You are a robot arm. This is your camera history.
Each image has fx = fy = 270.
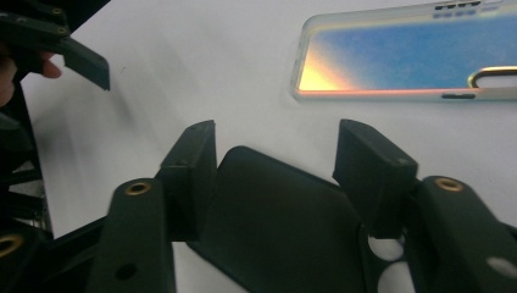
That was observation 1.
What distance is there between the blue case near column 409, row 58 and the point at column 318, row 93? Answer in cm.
About 6.3 centimetres.
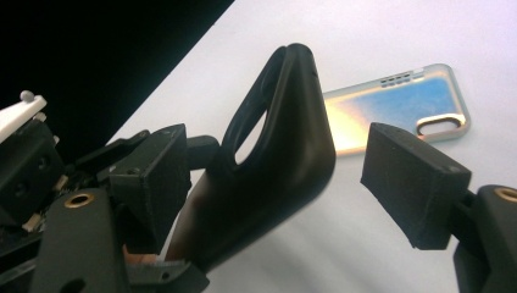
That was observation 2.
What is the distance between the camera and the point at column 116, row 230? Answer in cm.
About 6.2 centimetres.
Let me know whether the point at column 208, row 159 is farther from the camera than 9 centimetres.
Yep.
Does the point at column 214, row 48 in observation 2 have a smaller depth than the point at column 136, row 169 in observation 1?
Nope.
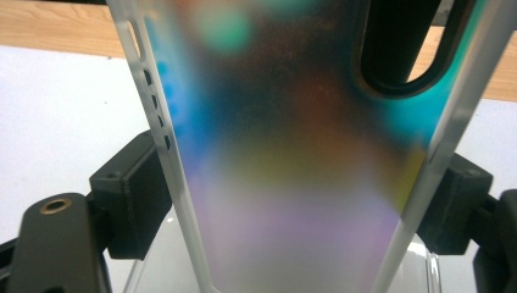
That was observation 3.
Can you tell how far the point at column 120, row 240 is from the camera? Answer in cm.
About 7.5 centimetres.
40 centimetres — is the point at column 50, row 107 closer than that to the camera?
Yep.
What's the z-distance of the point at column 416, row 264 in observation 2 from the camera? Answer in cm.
About 17.6 centimetres.
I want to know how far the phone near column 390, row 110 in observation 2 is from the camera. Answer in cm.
About 23.8 centimetres.
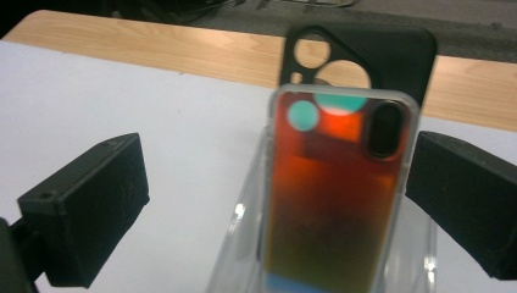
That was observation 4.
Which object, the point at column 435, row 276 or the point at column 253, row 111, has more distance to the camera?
The point at column 253, row 111.
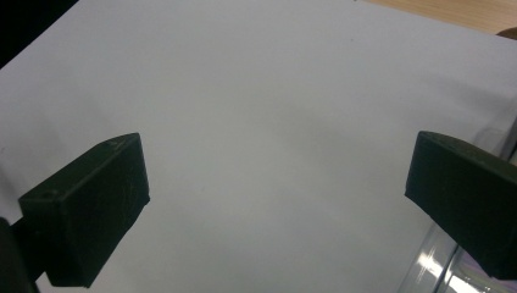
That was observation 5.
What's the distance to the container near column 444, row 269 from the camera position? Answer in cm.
About 16.1 centimetres.
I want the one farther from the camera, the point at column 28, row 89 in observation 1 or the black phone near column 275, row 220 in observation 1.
The point at column 28, row 89 in observation 1.
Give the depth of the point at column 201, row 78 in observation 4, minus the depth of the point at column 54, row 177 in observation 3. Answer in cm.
10.5 centimetres.
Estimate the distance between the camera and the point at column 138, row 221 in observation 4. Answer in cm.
About 23.3 centimetres.
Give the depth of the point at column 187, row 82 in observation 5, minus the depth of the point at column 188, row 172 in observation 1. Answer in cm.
21.4 centimetres.
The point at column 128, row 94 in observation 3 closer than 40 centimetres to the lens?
Yep.
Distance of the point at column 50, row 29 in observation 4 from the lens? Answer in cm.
About 45.2 centimetres.
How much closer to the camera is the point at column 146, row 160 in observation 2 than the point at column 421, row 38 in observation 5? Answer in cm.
15.8 centimetres.
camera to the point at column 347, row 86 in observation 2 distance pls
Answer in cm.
About 27.7 centimetres.
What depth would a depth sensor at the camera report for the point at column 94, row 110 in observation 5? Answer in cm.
About 31.0 centimetres.
